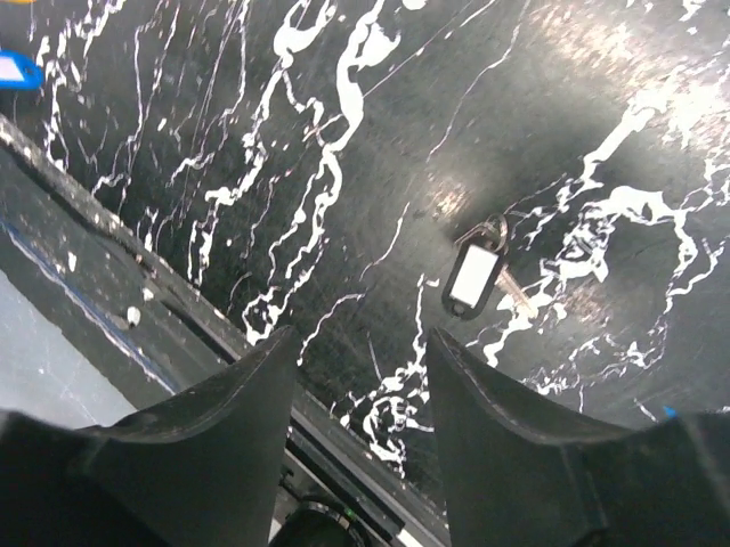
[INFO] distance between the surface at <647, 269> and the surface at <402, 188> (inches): 5
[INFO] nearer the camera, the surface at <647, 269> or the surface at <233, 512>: surface at <233, 512>
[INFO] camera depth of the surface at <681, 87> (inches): 7
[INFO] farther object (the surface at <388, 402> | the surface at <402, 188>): surface at <388, 402>
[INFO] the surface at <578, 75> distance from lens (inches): 7
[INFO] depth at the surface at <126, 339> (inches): 15
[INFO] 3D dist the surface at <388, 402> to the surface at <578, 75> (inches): 8
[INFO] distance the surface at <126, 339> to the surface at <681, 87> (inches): 16
